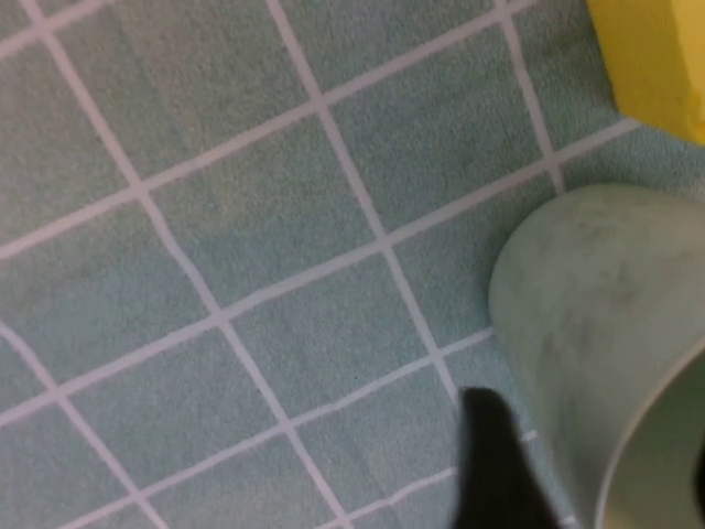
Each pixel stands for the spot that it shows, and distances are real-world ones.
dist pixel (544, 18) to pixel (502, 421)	113 millimeters.
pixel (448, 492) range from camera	216 millimeters.
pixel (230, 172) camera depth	170 millimeters.
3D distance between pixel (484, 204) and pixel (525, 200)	12 millimeters.
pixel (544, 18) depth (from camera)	169 millimeters.
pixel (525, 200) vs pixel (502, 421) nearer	Pixel (502, 421).
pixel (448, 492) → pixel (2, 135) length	163 millimeters.
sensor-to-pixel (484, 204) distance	183 millimeters.
